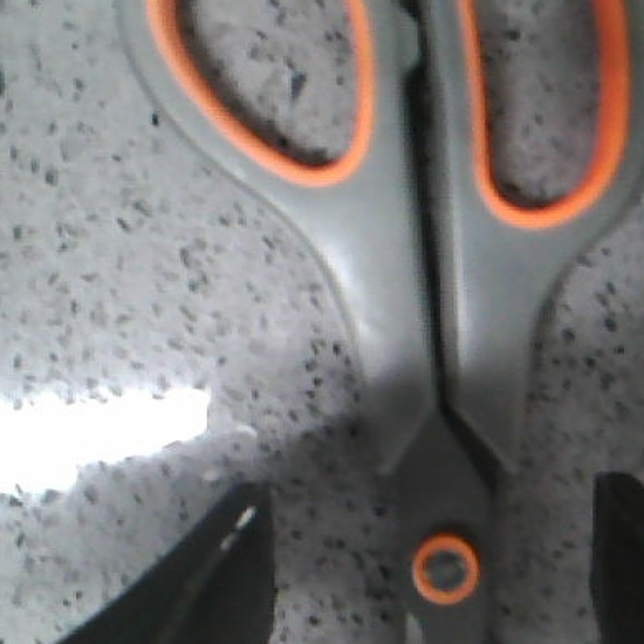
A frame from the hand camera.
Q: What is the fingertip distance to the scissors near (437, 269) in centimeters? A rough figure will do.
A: roughly 4 cm
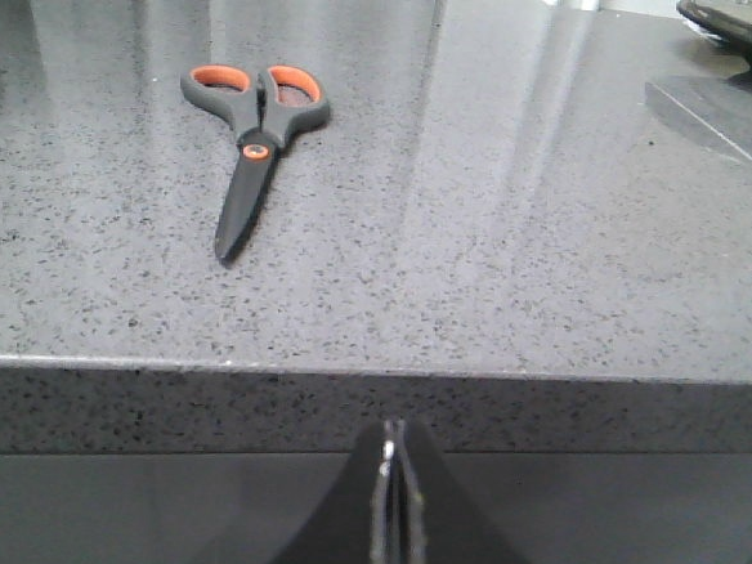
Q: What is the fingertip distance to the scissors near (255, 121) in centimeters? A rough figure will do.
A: roughly 24 cm
